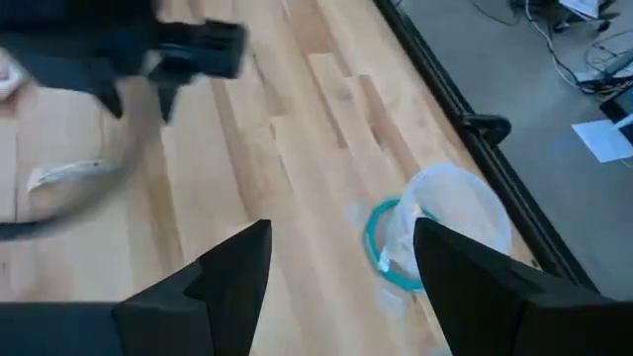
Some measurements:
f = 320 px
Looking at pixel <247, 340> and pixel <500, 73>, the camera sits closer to pixel <247, 340>.
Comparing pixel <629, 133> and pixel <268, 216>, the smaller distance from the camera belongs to pixel <268, 216>.
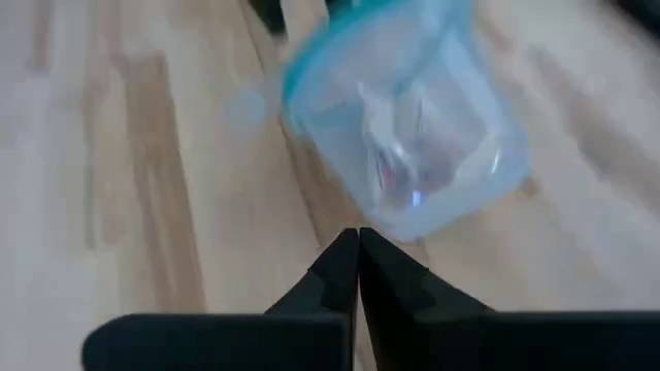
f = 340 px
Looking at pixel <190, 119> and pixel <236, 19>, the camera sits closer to pixel <190, 119>.
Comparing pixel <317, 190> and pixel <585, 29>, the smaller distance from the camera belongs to pixel <317, 190>.
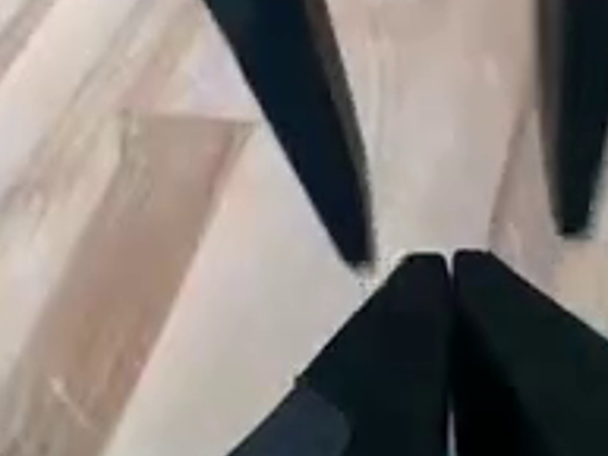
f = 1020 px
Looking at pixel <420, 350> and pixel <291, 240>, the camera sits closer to pixel <420, 350>.
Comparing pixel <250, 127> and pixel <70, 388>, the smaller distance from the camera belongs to pixel <70, 388>.
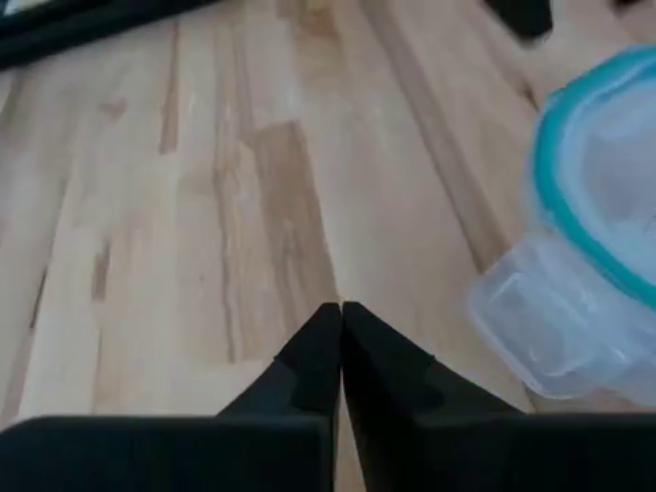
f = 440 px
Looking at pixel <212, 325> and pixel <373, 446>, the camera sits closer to pixel <373, 446>.
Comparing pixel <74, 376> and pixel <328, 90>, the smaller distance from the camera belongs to pixel <74, 376>.
